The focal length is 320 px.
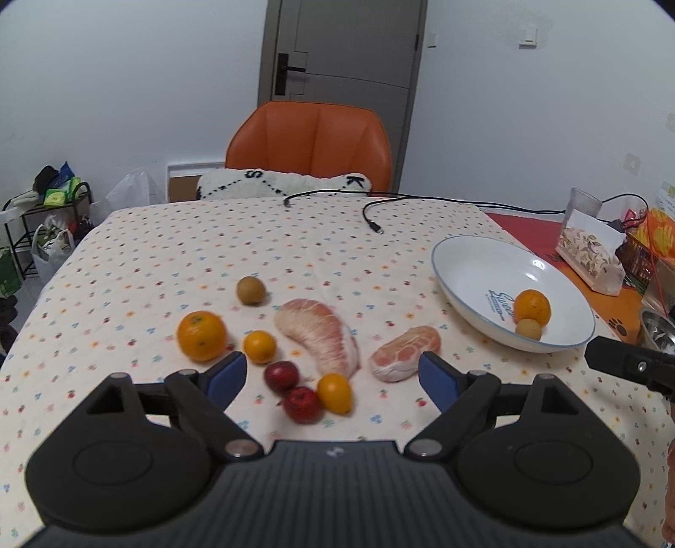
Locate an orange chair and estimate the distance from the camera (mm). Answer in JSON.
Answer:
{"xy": [307, 148], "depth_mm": 878}

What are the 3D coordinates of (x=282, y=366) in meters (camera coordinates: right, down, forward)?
(-0.035, 0.056, 0.203)

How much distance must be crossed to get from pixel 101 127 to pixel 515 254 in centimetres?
189.9

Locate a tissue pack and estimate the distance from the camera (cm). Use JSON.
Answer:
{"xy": [588, 261], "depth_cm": 40.6}

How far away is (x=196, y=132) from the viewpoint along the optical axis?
1417 millimetres

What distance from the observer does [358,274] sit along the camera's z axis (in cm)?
35.0

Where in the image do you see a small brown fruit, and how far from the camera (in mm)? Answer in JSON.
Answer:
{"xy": [250, 290], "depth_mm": 277}

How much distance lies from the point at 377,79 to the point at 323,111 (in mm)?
916

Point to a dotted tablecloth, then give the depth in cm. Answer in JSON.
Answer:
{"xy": [178, 252], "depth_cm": 34.8}

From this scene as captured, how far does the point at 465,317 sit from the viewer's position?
269 millimetres

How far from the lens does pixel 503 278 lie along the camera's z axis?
1.187 ft

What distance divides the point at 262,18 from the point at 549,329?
175.1 cm

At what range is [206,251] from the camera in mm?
358

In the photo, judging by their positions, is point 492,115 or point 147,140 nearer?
point 492,115

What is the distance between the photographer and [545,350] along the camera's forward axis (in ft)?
0.75

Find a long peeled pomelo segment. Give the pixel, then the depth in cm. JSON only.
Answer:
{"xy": [318, 332], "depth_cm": 24.3}

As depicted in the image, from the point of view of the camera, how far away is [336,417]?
199mm

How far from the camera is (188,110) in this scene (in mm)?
1332

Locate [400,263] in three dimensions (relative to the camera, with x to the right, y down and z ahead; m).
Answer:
(0.080, -0.023, 0.380)

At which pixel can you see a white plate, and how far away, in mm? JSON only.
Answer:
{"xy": [476, 261], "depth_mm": 371}

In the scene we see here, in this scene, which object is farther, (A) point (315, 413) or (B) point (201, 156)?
(B) point (201, 156)

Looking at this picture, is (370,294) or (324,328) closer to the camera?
(324,328)

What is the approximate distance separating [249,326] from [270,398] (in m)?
0.08
